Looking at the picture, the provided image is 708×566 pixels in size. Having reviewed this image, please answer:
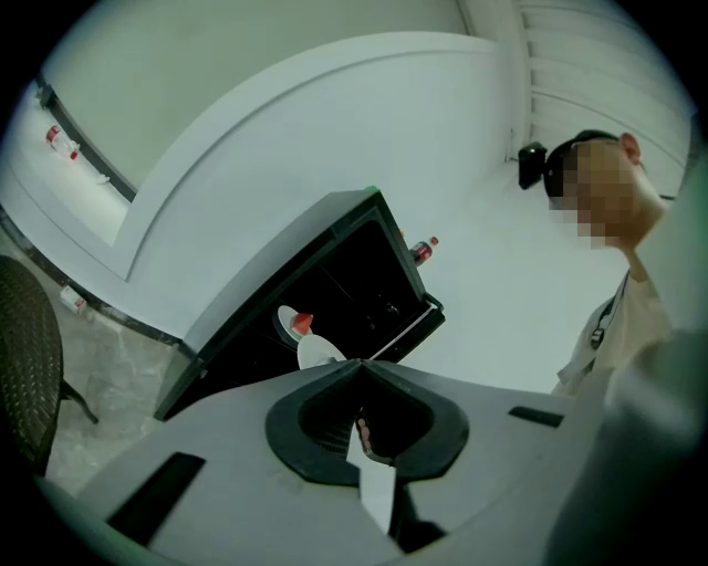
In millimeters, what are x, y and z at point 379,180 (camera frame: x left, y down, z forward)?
(-96, -430, 645)

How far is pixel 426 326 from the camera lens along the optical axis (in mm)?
445

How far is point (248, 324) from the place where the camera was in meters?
0.303

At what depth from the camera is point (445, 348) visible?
27.79 inches

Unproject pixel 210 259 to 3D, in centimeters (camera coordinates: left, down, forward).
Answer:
(50.6, -7.6, 46.5)

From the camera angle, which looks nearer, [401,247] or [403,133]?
[401,247]

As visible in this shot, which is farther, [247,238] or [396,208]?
[396,208]

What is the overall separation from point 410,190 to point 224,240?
83.2 cm

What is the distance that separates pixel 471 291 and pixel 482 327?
0.196 metres

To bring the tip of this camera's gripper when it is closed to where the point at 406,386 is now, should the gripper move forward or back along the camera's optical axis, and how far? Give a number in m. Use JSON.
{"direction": "back", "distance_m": 0.039}

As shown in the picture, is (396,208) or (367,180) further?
(396,208)

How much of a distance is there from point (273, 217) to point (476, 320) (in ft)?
3.208

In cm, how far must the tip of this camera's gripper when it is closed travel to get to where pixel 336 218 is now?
23.1

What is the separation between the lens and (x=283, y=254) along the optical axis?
30.8 centimetres

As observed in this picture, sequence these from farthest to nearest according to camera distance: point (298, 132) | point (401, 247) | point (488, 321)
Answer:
point (488, 321), point (298, 132), point (401, 247)

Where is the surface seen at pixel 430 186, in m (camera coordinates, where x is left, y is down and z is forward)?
(-0.402, -0.523, 0.801)

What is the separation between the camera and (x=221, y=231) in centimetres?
44.5

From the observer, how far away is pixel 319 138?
17.55 inches

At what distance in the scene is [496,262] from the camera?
78.1 centimetres

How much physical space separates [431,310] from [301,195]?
0.566 meters

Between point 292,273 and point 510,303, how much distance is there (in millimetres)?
983

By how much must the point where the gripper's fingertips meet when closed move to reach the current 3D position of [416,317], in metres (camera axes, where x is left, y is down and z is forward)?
(-0.164, 0.054, 0.356)

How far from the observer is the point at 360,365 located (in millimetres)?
101

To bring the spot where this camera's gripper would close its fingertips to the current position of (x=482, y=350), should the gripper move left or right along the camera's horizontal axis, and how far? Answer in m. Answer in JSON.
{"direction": "right", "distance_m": 0.574}

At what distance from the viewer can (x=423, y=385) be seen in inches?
2.73

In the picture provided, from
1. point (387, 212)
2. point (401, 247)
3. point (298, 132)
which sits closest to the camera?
point (387, 212)

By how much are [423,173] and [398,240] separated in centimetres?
66.6
